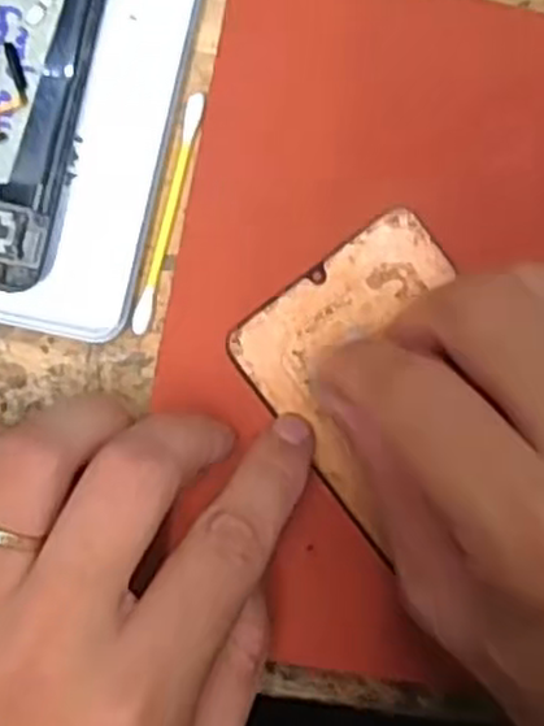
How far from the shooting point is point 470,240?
0.904 ft

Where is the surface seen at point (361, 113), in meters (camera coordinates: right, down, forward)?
(0.026, -0.074, 0.263)

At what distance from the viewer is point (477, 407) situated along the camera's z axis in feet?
0.704

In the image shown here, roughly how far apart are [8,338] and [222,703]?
4.49 inches

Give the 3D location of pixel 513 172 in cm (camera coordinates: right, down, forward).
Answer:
(7.3, -5.9, 27.6)

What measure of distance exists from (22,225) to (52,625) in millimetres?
106

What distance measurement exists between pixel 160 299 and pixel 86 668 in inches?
4.04

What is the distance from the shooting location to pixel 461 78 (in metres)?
0.268

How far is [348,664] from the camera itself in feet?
0.936

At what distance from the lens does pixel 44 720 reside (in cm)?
21.2

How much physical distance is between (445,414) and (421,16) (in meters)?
0.123

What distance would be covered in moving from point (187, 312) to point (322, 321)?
40mm

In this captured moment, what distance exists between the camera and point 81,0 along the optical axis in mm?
251

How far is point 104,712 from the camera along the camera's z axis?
0.212 metres

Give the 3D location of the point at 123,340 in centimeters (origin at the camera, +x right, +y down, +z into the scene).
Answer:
(-4.4, -0.7, 26.8)

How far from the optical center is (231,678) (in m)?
0.248

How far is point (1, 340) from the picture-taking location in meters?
0.261

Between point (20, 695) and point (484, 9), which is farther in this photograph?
point (484, 9)

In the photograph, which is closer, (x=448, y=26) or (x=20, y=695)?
(x=20, y=695)

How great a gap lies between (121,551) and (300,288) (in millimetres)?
93

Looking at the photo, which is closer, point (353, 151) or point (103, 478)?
point (103, 478)
